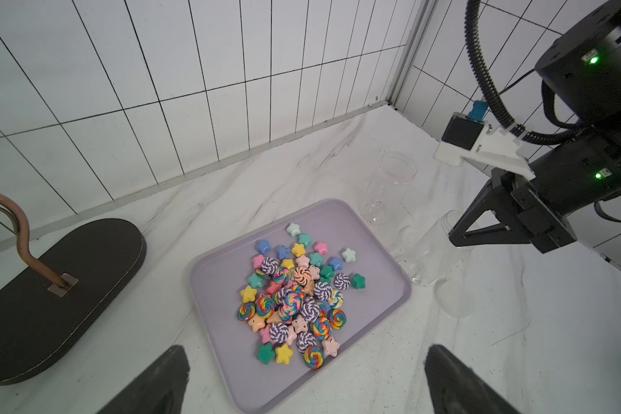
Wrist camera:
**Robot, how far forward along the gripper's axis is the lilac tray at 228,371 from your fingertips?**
125 millimetres

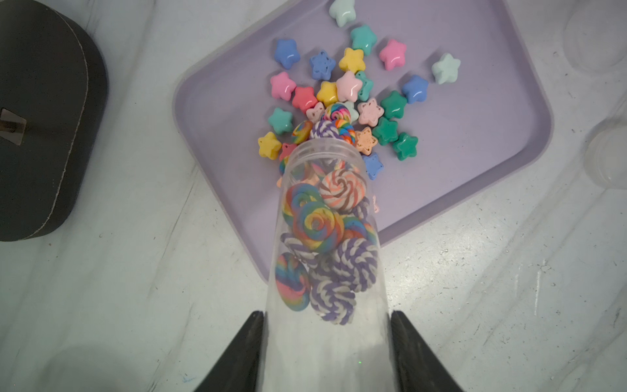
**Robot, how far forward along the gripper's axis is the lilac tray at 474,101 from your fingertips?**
156 millimetres

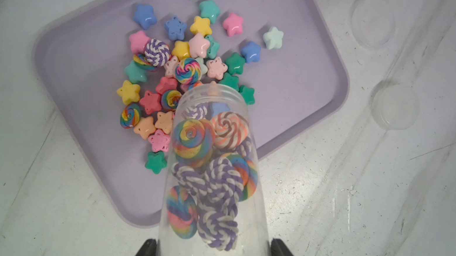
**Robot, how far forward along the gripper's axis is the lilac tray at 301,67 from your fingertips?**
189 millimetres

